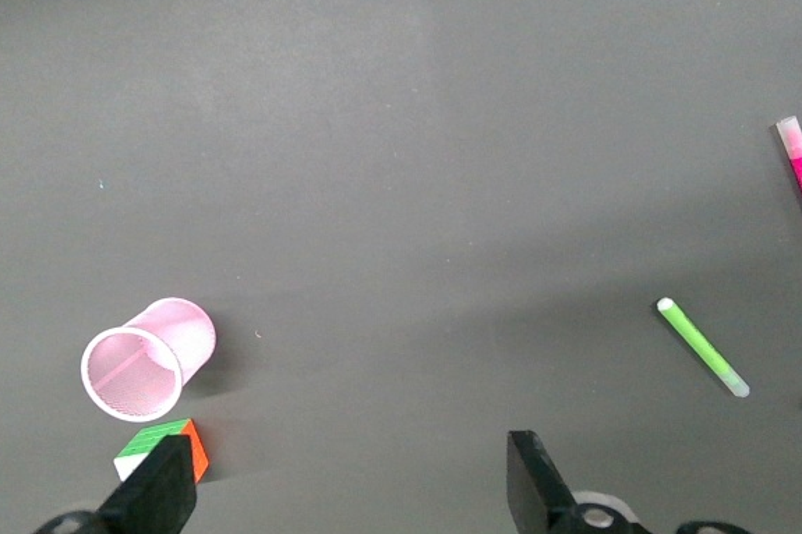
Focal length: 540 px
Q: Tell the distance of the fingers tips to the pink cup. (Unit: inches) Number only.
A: 17.3
